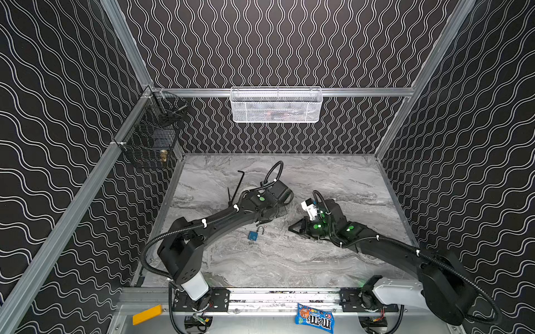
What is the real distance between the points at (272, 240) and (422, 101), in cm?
90.5
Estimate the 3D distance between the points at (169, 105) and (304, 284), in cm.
100.6
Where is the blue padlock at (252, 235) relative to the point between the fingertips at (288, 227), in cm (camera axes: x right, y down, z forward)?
-14.8, 6.0, 10.1
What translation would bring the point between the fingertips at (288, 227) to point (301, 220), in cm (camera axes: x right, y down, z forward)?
4.3, -3.6, -4.6
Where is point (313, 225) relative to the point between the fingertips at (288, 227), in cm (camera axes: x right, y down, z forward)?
8.0, -2.7, -8.7
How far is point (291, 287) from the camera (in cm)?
79.3
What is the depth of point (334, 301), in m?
0.766
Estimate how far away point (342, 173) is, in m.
1.146
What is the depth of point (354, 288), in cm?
78.6
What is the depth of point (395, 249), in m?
0.513
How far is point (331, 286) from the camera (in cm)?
79.4
